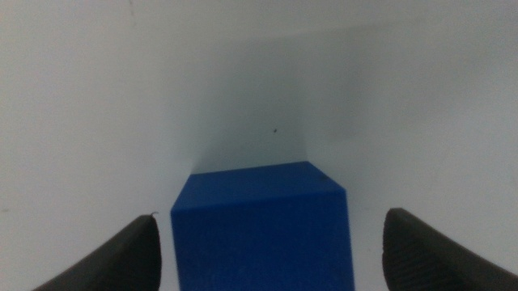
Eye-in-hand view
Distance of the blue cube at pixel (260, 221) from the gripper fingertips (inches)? 0.3
